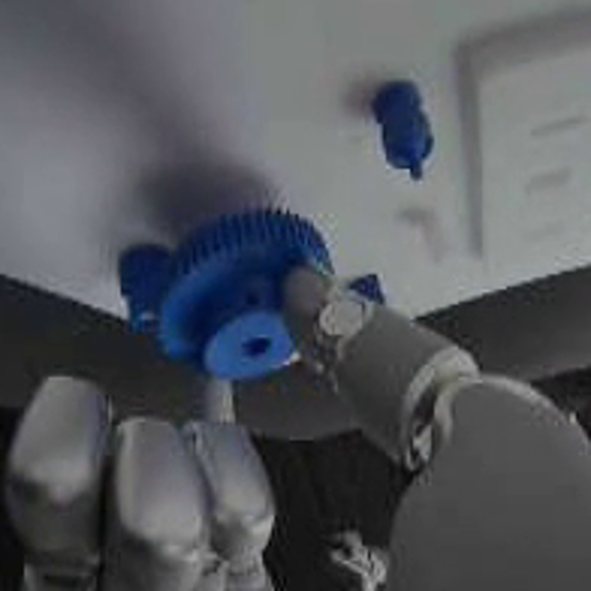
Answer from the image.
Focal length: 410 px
Q: Give the depth of the small blue peg seen at (399, 122) relative to the camera. Answer in inches. Tell me briefly.
A: Approximately 4.2 in.
Q: depth of pixel (447, 242)
Answer in inches. Answer in a sentence.
A: It's roughly 7.3 in from the lens.
Q: Which object lies further away from the lens, pixel (514, 287) or pixel (300, 140)? Answer in a sentence.
A: Pixel (514, 287) is the farther one.
